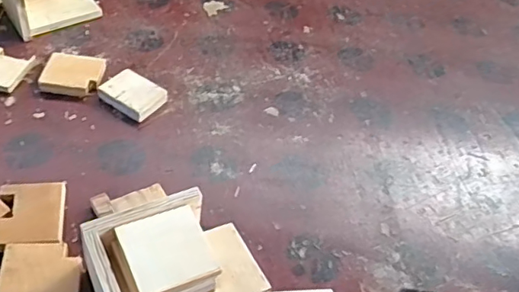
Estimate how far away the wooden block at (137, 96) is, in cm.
88.2
